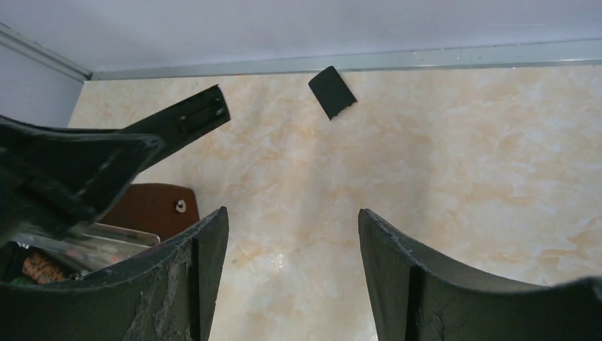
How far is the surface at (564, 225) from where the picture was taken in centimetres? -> 25.4 cm
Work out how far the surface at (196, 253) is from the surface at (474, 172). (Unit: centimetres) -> 28.1 cm
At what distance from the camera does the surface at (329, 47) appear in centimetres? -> 41.6 cm
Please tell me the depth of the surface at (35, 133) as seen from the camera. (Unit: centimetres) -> 18.9 cm
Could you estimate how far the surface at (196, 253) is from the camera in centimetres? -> 10.0 cm
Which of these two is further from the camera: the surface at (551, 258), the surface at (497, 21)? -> the surface at (497, 21)
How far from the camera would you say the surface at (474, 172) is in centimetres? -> 29.5 cm
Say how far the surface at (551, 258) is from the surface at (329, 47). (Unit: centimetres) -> 33.6 cm
